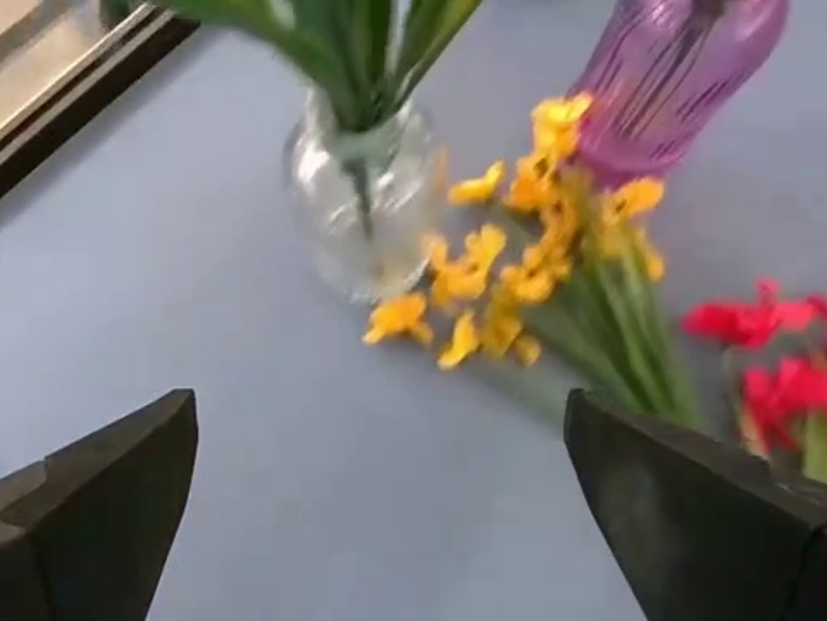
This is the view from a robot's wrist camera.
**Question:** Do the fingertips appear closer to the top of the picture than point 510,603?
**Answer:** yes

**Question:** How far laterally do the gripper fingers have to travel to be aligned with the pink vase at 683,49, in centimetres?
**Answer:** right: 12.2 cm

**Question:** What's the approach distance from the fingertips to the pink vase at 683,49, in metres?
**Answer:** 0.135 m

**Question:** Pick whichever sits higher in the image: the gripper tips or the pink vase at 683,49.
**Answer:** the pink vase at 683,49

